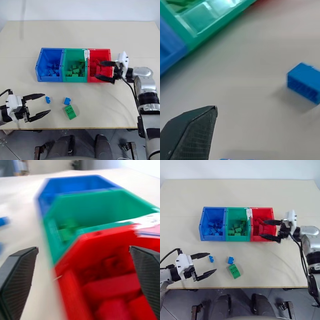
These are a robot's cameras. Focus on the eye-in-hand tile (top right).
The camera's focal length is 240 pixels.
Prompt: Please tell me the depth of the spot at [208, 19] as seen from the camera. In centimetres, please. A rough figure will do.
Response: 23 cm

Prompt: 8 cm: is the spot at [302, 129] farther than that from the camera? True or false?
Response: true

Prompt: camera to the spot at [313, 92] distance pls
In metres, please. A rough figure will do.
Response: 0.17 m

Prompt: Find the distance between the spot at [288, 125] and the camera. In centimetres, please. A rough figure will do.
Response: 16 cm

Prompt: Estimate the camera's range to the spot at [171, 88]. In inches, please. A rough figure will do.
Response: 9 in

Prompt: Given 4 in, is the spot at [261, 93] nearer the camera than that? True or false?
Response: false

